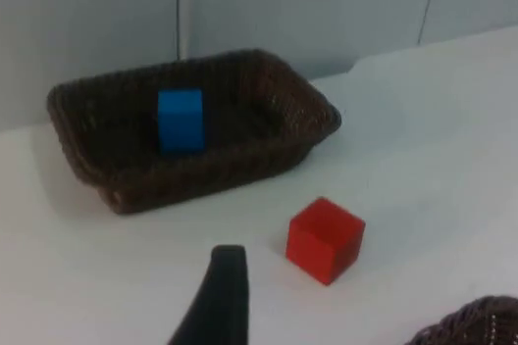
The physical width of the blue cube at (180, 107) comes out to 1.9 in.
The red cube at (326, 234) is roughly 2.8 in across.
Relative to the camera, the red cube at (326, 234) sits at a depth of 21.0 in.
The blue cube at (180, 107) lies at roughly 25.6 in from the camera.
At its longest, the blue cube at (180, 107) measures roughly 2.7 in.
